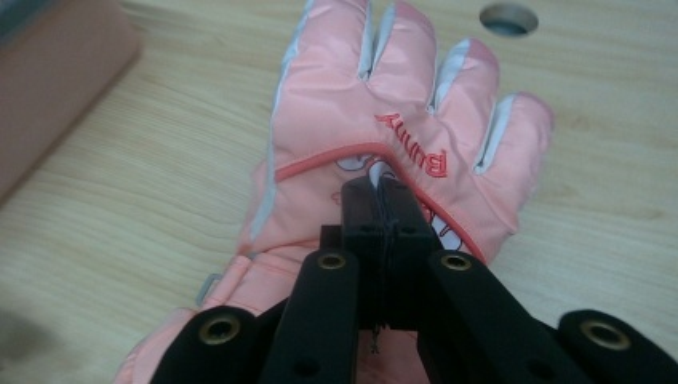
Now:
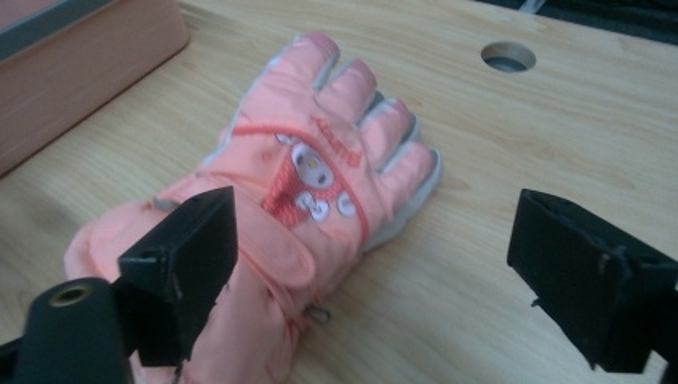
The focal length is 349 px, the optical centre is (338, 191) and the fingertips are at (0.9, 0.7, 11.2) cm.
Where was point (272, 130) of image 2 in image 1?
[330, 157]
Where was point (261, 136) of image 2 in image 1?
[317, 172]
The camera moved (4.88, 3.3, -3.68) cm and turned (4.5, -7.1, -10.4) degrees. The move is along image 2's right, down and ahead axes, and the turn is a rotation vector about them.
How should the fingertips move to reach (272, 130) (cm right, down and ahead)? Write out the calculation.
Match in image 1: (330, 157)
Lens distortion: small
With the camera's turn undone = (330, 157) rotated by (-4.5, 7.1, 10.4) degrees = (377, 187)
Parallax in x = 377 − 272 = 105 px
Pixels from centre = 377 − 338 = 39 px
Depth = (focal length × move right − pixels from centre × move ahead) ÷ parallax = (349 × 4.88 − 39 × (-3.68)) ÷ 105 = (1703.12 − (-143.52)) ÷ 105 = 1846.64 ÷ 105 = 17.6 cm
Right of the camera = (x − centre x) × depth ÷ focal length = (272 − 338) × 17.6 ÷ 349 = -3.3 cm
Down from the camera = (y − centre y) × depth ÷ focal length = (130 − 191) × 17.6 ÷ 349 = -3.1 cm
From the fingertips = (right, down, depth) − fingertips = (-3.3, -3.1, 17.6) − (0.9, 0.7, 11.2) = (-4.2, -3.8, 6.4) cm
Would the fingertips close on that exact spot? no
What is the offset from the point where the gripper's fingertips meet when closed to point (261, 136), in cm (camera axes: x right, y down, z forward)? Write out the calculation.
Match in image 1: (317, 172)
Lens distortion: small
With the camera's turn undone = (317, 172) rotated by (-4.5, 7.1, 10.4) degrees = (361, 200)
Parallax in x = 361 − 261 = 100 px
Pixels from centre = 361 − 338 = 23 px
Depth = (focal length × move right − pixels from centre × move ahead) ÷ parallax = (349 × 4.88 − 23 × (-3.68)) ÷ 100 = (1703.12 − (-84.64)) ÷ 100 = 1787.76 ÷ 100 = 17.9 cm
Right of the camera = (x − centre x) × depth ÷ focal length = (261 − 338) × 17.9 ÷ 349 = -3.9 cm
Down from the camera = (y − centre y) × depth ÷ focal length = (136 − 191) × 17.9 ÷ 349 = -2.8 cm
From the fingertips = (right, down, depth) − fingertips = (-3.9, -2.8, 17.9) − (0.9, 0.7, 11.2) = (-4.8, -3.5, 6.7) cm
Would the fingertips close on that exact spot? no
